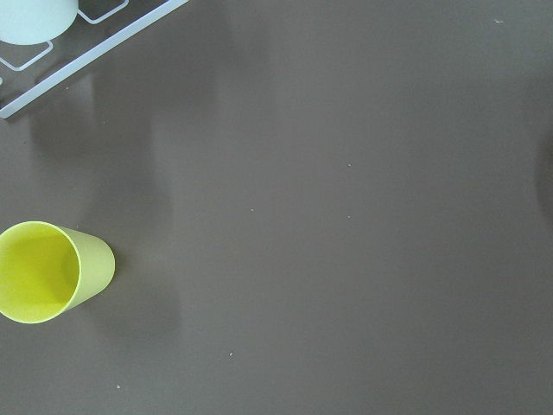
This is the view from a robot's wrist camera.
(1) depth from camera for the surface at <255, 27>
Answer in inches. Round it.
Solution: Close to 15 inches.
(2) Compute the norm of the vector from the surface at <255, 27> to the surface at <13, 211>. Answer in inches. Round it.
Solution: Just about 12 inches.
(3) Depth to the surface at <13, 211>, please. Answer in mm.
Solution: It's 384 millimetres away.
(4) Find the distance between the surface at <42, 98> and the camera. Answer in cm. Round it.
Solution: That's 39 centimetres.
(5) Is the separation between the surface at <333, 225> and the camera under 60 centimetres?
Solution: yep
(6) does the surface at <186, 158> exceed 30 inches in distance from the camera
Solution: nope
